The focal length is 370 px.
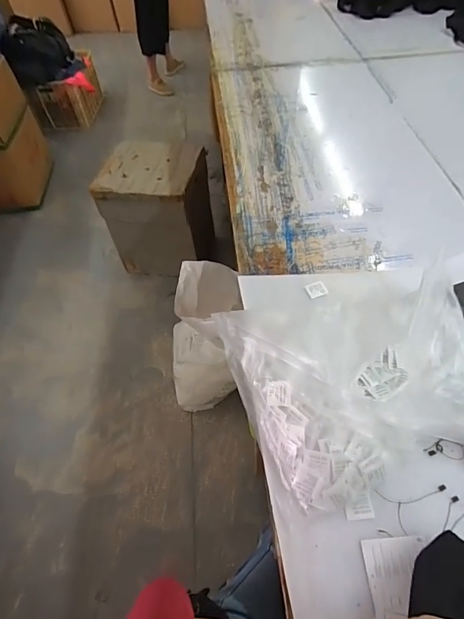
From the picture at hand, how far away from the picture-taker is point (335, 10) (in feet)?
6.525

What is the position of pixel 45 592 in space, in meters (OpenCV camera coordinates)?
(-0.564, 0.860, 1.057)

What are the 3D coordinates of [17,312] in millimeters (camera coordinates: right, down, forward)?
(-1010, 31, 1816)

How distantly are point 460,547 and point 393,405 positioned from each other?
199 mm

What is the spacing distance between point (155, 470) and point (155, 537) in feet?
0.715

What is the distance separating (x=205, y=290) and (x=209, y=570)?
35.31 inches

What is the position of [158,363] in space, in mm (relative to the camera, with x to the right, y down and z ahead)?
(-305, 235, 1535)

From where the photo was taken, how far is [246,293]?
2.627 feet

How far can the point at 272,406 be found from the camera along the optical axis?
1.868 ft

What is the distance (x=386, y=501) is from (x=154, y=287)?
154.8 cm

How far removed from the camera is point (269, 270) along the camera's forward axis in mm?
843

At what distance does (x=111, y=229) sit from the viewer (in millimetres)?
1755

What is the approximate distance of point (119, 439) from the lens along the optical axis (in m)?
1.372

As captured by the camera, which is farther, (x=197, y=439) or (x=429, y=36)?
(x=429, y=36)

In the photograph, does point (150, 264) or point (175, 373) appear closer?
point (175, 373)

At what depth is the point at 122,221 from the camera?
1710 millimetres

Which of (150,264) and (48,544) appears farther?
(150,264)

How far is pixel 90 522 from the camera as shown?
3.886 feet

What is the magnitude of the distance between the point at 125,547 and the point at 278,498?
0.887 m

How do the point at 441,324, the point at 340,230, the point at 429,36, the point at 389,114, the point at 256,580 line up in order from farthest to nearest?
the point at 429,36, the point at 389,114, the point at 340,230, the point at 441,324, the point at 256,580

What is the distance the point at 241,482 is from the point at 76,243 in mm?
1912

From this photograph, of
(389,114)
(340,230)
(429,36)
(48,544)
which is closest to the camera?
(340,230)

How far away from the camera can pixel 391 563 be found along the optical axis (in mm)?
454
